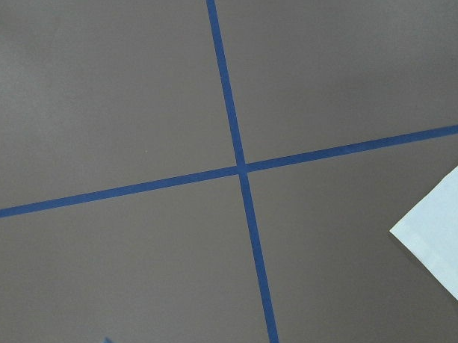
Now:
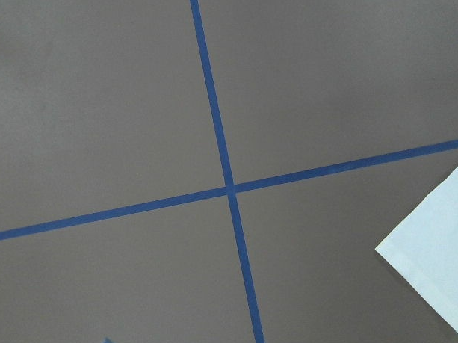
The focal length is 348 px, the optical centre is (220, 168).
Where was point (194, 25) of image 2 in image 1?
[206, 1]
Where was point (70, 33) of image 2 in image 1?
[79, 8]
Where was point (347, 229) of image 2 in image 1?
[361, 210]
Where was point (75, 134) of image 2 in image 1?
[83, 110]
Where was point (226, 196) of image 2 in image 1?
[237, 176]
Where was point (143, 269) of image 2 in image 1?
[151, 249]
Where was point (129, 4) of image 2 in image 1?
out of view
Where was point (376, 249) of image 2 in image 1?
[391, 230]
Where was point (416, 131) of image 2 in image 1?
[433, 112]
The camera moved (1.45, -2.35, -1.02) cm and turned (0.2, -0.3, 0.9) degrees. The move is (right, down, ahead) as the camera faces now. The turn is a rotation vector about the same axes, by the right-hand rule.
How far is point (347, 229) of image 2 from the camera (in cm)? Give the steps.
Same point in image 1: (361, 210)
Lens distortion: small
With the camera's turn undone = (361, 210) rotated by (-0.2, 0.3, -0.9) degrees = (364, 209)
Shift in y = 209 - 229 = -20 px
Pixels from centre = 209 - 168 = 41 px
Depth = (focal length * move down - pixels from centre * move ahead) / shift = (348 * (-2.35) - 41 * (-1.02)) / (-20) = (-817.8 - (-41.82)) / (-20) = -775.98 / (-20) = 38.8 cm
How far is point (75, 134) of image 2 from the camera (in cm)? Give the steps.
Same point in image 1: (83, 110)
Lens distortion: small
With the camera's turn undone = (83, 110) rotated by (-0.2, 0.3, -0.9) degrees = (84, 114)
Shift in y = 114 - 134 = -20 px
Pixels from centre = 114 - 168 = -54 px
Depth = (focal length * move down - pixels from centre * move ahead) / shift = (348 * (-2.35) - (-54) * (-1.02)) / (-20) = (-817.8 - 55.08) / (-20) = -872.88 / (-20) = 43.6 cm
